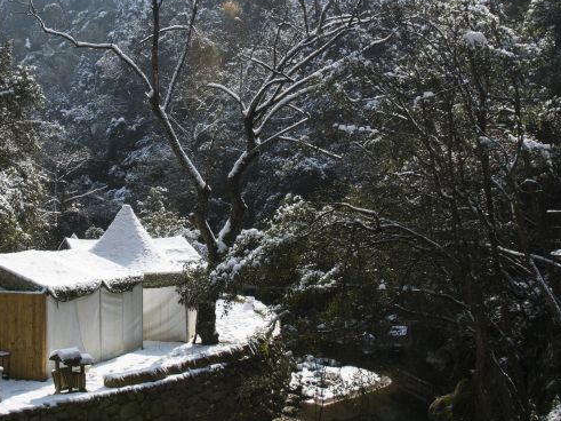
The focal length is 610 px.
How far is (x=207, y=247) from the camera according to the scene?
11648 millimetres

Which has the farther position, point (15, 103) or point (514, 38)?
point (15, 103)

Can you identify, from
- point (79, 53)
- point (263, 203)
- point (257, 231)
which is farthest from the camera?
point (79, 53)

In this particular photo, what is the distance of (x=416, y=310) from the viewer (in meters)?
9.10

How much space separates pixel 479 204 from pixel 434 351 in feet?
21.0

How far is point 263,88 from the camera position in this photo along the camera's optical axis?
11.6 metres

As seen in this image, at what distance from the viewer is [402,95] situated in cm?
797

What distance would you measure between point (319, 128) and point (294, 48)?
112 inches

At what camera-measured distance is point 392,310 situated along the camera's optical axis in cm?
865

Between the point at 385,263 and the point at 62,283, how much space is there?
491cm

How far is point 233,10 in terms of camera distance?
2464cm

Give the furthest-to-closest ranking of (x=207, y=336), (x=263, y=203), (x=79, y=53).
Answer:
(x=79, y=53) → (x=263, y=203) → (x=207, y=336)

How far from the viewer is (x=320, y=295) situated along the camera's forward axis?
29.2 ft

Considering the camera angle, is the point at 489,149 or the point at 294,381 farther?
the point at 294,381

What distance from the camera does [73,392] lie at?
8.50 meters

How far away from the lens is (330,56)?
1859 centimetres

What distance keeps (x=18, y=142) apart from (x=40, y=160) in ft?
24.3

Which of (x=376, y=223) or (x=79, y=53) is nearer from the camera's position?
(x=376, y=223)

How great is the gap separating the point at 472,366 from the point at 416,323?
11.2ft

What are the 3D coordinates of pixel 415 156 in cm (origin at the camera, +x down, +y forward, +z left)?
(-75, 848, -174)

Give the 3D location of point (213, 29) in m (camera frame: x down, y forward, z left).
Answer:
(-7.07, 23.17, 2.61)

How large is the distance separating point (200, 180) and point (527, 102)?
5725mm

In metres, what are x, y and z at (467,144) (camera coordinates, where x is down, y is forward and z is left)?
(-0.87, 8.20, -2.33)
